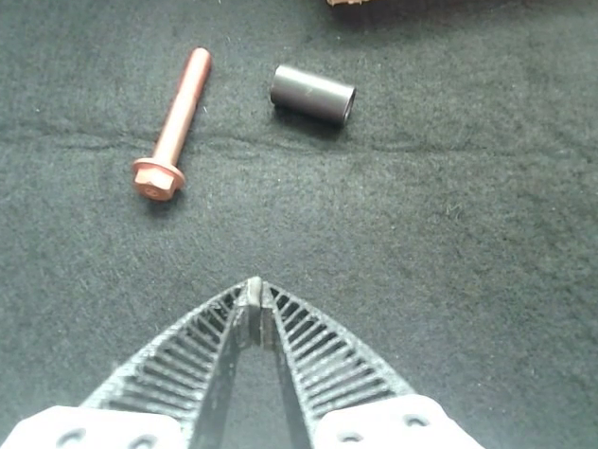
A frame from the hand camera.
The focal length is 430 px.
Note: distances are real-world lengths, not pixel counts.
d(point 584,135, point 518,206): 4.5 centimetres
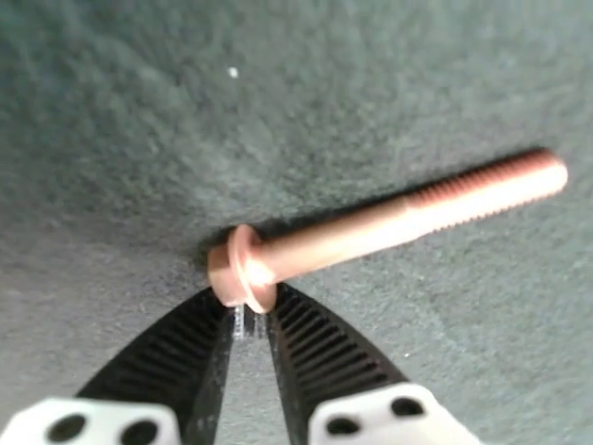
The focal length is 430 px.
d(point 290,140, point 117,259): 6.3 centimetres
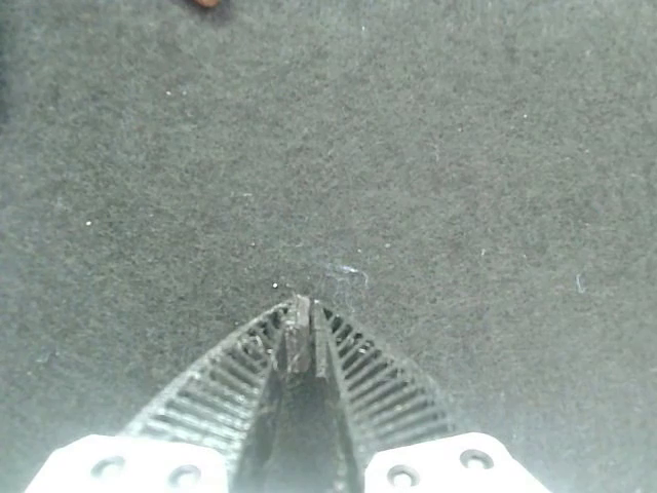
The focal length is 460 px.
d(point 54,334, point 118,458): 8.2 centimetres
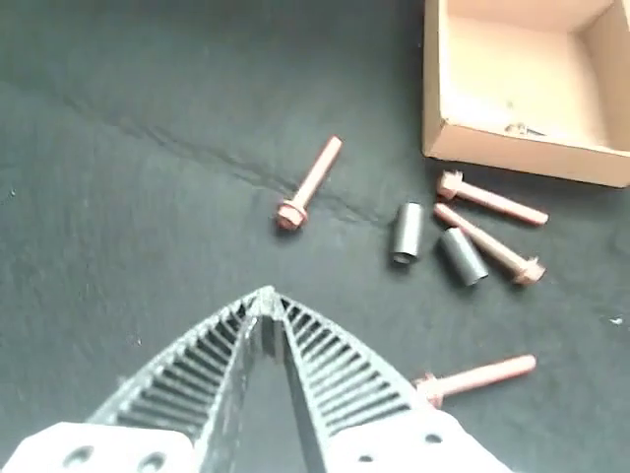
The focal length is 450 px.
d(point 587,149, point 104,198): 29.1 centimetres
